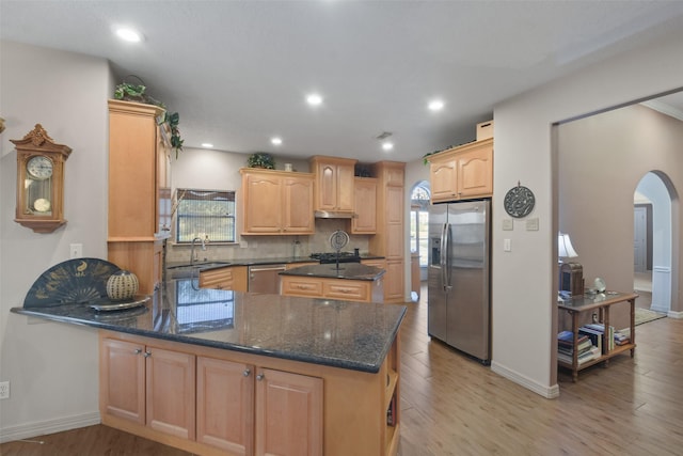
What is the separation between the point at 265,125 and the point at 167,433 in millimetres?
3004

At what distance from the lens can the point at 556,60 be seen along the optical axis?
2.09 meters

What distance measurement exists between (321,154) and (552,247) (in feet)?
11.4

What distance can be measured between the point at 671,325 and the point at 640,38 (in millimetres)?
4384

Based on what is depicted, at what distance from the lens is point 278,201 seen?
15.5ft

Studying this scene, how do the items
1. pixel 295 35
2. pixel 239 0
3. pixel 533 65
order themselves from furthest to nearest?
1. pixel 533 65
2. pixel 295 35
3. pixel 239 0

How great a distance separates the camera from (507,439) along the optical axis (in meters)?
1.95

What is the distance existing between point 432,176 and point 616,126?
2369mm

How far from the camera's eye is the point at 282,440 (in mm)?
1402

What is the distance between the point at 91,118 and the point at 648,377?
511 centimetres

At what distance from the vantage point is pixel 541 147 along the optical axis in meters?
2.50

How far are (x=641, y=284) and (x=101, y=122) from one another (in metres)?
9.90

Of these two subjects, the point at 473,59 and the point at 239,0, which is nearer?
the point at 239,0

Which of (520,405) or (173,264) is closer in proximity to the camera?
(520,405)

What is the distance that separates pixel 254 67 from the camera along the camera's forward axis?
2225 millimetres

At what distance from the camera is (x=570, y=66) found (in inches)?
85.7

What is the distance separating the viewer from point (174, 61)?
6.99ft

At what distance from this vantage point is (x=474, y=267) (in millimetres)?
3098

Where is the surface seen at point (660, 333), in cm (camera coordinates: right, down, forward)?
(411, 136, 381)

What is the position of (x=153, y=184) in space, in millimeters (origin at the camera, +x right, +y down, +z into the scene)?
(-1396, -324, 2189)

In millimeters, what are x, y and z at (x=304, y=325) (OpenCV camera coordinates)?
(-207, 546, 1661)

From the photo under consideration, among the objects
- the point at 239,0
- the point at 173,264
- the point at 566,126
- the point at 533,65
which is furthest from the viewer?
the point at 173,264

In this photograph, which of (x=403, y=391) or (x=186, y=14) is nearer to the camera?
(x=186, y=14)
